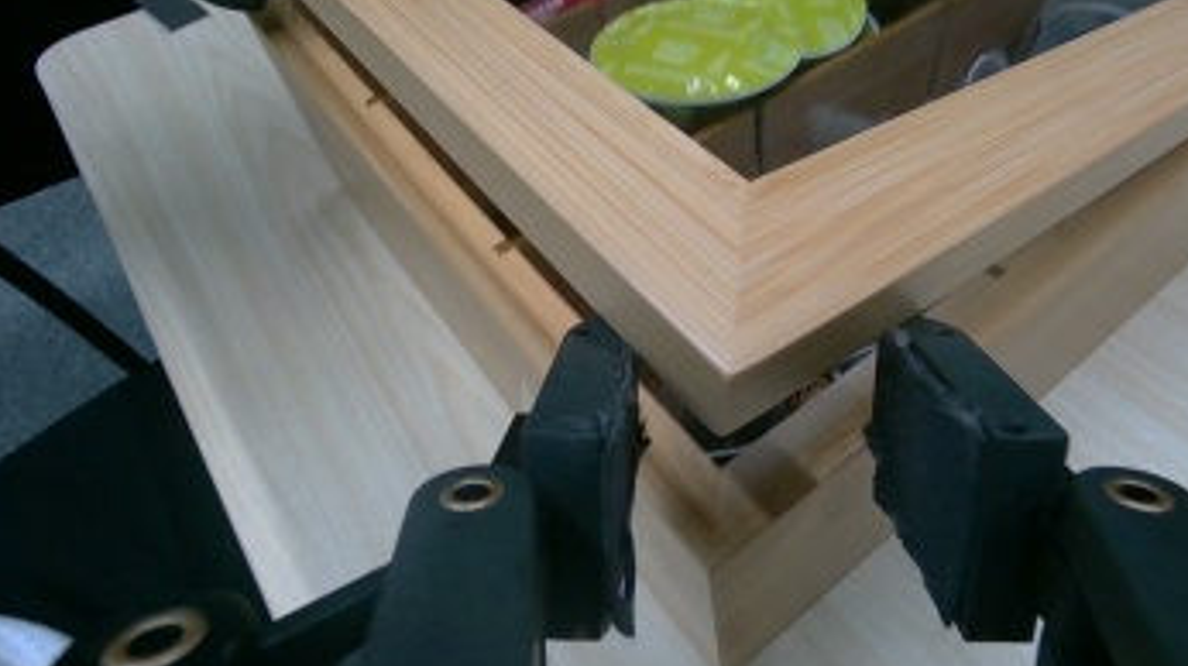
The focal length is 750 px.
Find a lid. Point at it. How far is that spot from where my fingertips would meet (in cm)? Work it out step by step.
Where the fingertips would meet: pixel (751, 362), depth ≈ 11.2 cm
Lid: pixel (691, 53), depth ≈ 18.2 cm
Forward = object depth - fingertip depth = 18.2 - 11.2 = 7.0 cm
Right of the fingertips ≈ -0.9 cm
Down from the fingertips ≈ -7.1 cm
Total distance = sqrt(forward^2 + right^2 + down^2) = sqrt(7.0^2 + (-0.9)^2 + (-7.1)^2) = 10.0 cm
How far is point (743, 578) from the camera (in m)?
0.106
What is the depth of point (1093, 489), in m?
0.068
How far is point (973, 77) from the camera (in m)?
0.213
